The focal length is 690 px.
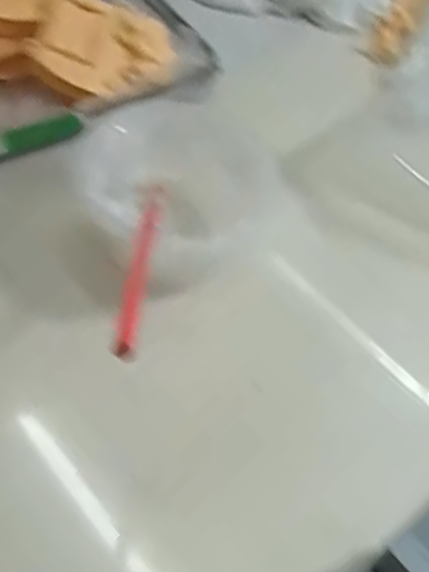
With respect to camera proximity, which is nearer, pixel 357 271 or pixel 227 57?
pixel 357 271

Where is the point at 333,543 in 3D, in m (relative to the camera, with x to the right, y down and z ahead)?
(0.057, 0.124, 0.334)

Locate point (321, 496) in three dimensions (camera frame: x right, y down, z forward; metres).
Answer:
(0.053, 0.106, 0.349)

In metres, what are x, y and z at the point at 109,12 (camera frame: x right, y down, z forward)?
(-0.075, -0.196, 0.491)

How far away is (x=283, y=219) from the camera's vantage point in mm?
439

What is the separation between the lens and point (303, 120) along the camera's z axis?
0.48 meters

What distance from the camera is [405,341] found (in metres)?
0.42

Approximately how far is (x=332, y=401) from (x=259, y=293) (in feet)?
0.25

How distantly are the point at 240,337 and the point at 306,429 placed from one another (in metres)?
0.06

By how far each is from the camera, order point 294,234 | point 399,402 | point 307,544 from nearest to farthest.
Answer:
1. point 307,544
2. point 399,402
3. point 294,234

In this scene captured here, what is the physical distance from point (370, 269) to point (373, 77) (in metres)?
0.18

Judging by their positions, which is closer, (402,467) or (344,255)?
(402,467)

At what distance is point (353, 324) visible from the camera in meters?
0.42

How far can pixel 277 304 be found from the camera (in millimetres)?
412

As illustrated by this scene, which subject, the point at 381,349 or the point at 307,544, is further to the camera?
the point at 381,349

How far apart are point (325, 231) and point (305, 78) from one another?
0.14 metres

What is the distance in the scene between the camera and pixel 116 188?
415 millimetres

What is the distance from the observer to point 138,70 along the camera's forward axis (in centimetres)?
49.0

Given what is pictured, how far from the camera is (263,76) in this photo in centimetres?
50.7

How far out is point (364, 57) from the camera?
0.56 m

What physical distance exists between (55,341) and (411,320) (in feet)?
0.71

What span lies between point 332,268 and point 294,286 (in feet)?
0.10

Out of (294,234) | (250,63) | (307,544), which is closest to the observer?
(307,544)
